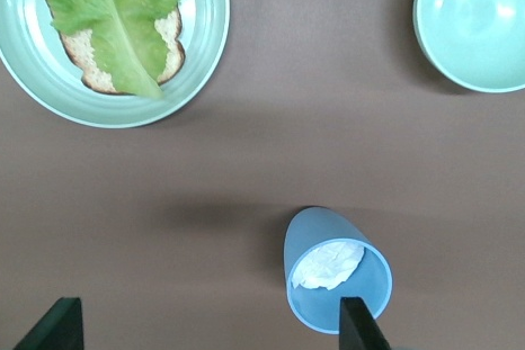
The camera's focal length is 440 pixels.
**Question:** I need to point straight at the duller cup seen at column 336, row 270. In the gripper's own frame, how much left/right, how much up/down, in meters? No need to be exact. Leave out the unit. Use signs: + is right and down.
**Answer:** 0.09, 0.07

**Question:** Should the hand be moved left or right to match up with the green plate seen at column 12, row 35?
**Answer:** left

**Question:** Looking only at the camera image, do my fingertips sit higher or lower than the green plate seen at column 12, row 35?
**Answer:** lower

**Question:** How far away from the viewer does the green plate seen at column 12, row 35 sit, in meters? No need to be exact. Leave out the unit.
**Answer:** 0.37

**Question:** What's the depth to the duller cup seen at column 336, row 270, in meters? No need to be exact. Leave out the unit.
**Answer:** 0.38

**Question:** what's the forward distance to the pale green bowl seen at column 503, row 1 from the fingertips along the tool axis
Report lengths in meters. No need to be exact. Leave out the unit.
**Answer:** 0.22

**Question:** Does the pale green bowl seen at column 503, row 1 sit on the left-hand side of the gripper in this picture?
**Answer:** no

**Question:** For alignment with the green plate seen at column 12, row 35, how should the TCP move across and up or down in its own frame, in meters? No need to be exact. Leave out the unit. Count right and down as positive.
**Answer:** -0.18, -0.13

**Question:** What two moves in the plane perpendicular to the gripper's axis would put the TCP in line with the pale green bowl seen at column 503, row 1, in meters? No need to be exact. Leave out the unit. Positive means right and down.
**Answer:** 0.24, -0.16

